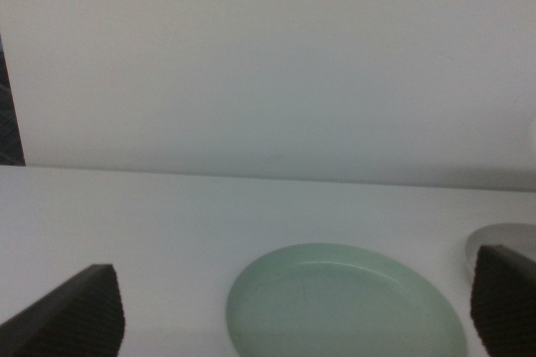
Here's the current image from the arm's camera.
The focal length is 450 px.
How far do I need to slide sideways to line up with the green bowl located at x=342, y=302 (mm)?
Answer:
Maybe 51 millimeters to the right.
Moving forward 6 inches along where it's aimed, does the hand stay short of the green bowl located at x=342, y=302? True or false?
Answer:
True.
